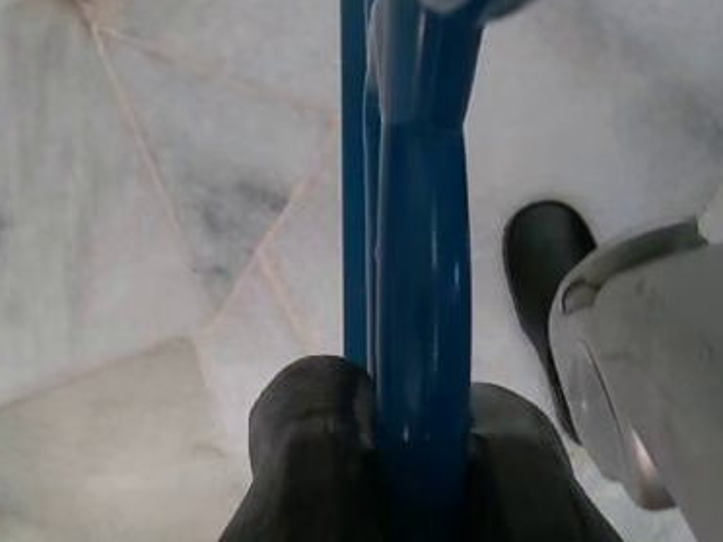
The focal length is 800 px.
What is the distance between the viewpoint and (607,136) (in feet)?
2.007

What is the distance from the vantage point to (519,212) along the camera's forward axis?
0.621 metres

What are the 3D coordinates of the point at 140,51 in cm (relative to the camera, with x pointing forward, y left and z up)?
(66.5, 18.7, 18.4)

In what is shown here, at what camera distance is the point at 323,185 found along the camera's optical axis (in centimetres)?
64.5

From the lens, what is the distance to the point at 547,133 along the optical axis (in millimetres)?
617

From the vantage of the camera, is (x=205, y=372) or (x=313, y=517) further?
(x=205, y=372)

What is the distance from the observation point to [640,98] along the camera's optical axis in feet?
1.989

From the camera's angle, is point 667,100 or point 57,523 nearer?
point 667,100

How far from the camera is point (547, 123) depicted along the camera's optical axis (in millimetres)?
616

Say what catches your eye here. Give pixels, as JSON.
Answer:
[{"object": "blue hanger", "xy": [416, 189]}]

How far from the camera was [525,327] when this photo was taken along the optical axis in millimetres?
622

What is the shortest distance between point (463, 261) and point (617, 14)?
592mm

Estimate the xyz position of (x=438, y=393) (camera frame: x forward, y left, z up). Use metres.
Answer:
(0.072, -0.007, -0.011)

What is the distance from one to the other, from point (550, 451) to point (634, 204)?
1.889 feet

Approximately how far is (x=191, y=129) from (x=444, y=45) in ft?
2.026

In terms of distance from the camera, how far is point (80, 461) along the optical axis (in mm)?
710

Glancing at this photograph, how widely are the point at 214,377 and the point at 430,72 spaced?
0.639m

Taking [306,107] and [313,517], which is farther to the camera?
[306,107]
